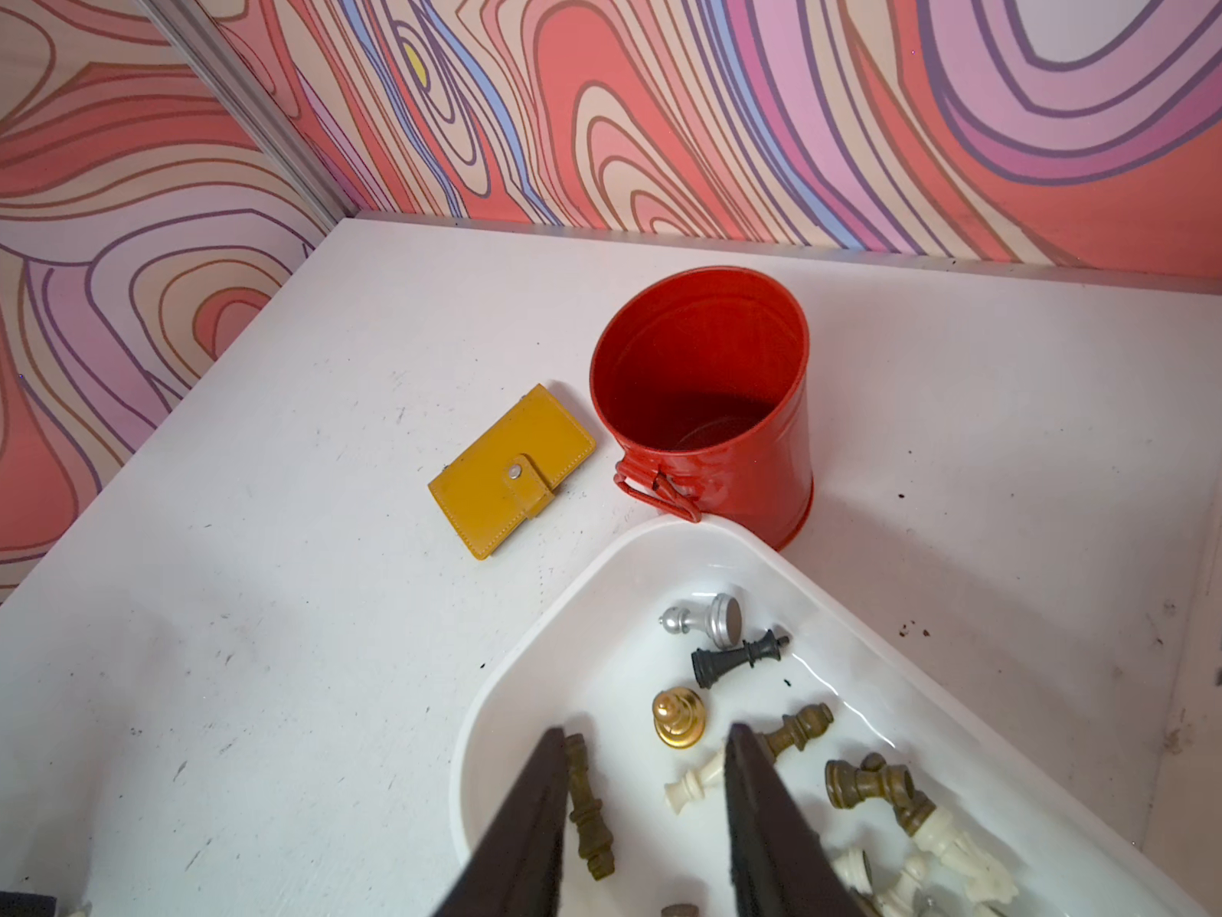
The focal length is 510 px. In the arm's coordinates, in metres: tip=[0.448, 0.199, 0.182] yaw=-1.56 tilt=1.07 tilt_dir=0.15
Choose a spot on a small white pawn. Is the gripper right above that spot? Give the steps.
Small white pawn: pixel (697, 780)
Where the gripper would land: (750, 797)
Error right in the picture ≈ -0.022 m
Error up in the picture ≈ 0.006 m
Picture right, in the arm's axes = (cos(yaw), sin(yaw)) = (cos(-1.56), sin(-1.56)) = (0.011, -1.000)
Picture up, in the arm's axes = (-sin(yaw), cos(yaw)) = (1.000, 0.011)
Move = error right × picture right + error up × picture up = -0.022 × (0.011, -1.000) + 0.006 × (1.000, 0.011) = (0.006, 0.022) m
Goal = tip + move = (0.448, 0.199) + (0.006, 0.022) = (0.454, 0.221) m
Distance to move = √(0.006² + 0.022²) = 0.023 m
Lined up (within 0.02 m)? 0.023 ≥ 0.02, so no
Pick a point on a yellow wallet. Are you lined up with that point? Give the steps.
Yellow wallet: pixel (493, 489)
Where the gripper would land: (750, 797)
Error right in the picture ≈ -0.154 m
Error up in the picture ≈ 0.167 m
Picture right, in the arm's axes = (cos(yaw), sin(yaw)) = (cos(-1.56), sin(-1.56)) = (0.011, -1.000)
Picture up, in the arm's axes = (-sin(yaw), cos(yaw)) = (1.000, 0.011)
Move = error right × picture right + error up × picture up = -0.154 × (0.011, -1.000) + 0.167 × (1.000, 0.011) = (0.165, 0.156) m
Goal = tip + move = (0.448, 0.199) + (0.165, 0.156) = (0.613, 0.355) m
Distance to move = √(0.165² + 0.156²) = 0.227 m
Lined up (within 0.02 m)? 0.227 ≥ 0.02, so no
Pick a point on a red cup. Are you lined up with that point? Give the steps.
Red cup: pixel (697, 381)
Where the gripper would land: (750, 797)
Error right in the picture ≈ -0.003 m
Error up in the picture ≈ 0.181 m
Picture right, in the arm's axes = (cos(yaw), sin(yaw)) = (cos(-1.56), sin(-1.56)) = (0.011, -1.000)
Picture up, in the arm's axes = (-sin(yaw), cos(yaw)) = (1.000, 0.011)
Move = error right × picture right + error up × picture up = -0.003 × (0.011, -1.000) + 0.181 × (1.000, 0.011) = (0.181, 0.005) m
Goal = tip + move = (0.448, 0.199) + (0.181, 0.005) = (0.629, 0.204) m
Distance to move = √(0.181² + 0.005²) = 0.181 m
Lined up (within 0.02 m)? 0.181 ≥ 0.02, so no
